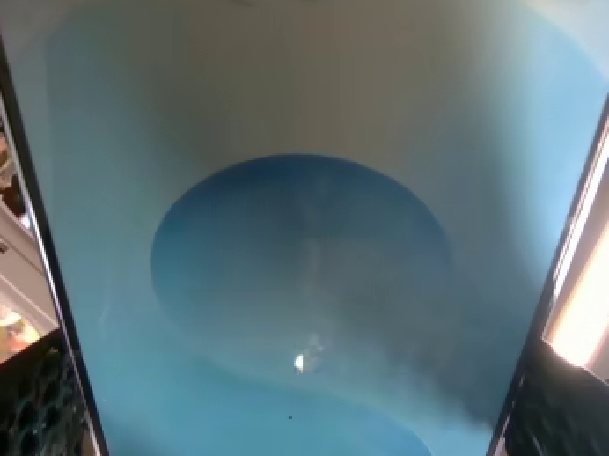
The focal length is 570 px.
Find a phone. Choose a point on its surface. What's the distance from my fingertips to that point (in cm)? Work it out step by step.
Where the fingertips would meet: at (294, 358), depth ≈ 9.5 cm
Phone: at (312, 94), depth ≈ 6.7 cm
Ahead = object depth - fingertip depth = 6.7 - 9.5 = -2.8 cm
Right of the fingertips ≈ 0.2 cm
Down from the fingertips ≈ -4.1 cm
Straight-line distance = √(ahead² + right² + down²) = √((-2.8)² + 0.2² + (-4.1)²) = 5.0 cm
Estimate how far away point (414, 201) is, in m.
0.07
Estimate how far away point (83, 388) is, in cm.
9.0
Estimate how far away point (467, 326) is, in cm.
8.3
